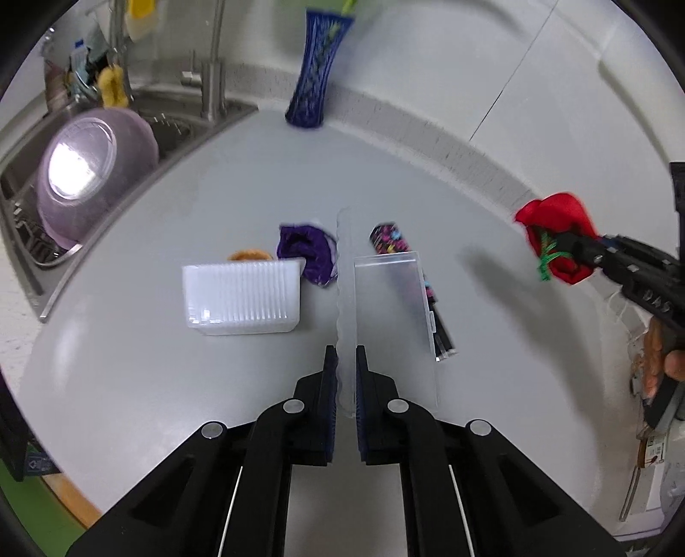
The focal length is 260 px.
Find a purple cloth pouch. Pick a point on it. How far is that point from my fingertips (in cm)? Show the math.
Where the fingertips would meet: pixel (345, 359), depth ≈ 13.1 cm
Purple cloth pouch: pixel (300, 240), depth ≈ 18.4 cm
Forward = object depth - fingertip depth = 18.4 - 13.1 = 5.3 cm
Right of the fingertips ≈ -3.2 cm
Down from the fingertips ≈ -7.1 cm
Straight-line distance = √(forward² + right² + down²) = √(5.3² + (-3.2)² + (-7.1)²) = 9.4 cm
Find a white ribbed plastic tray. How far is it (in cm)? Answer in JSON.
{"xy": [241, 296], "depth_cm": 14.0}
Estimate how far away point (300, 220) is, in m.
0.232
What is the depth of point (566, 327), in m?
0.281
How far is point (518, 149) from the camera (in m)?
0.279
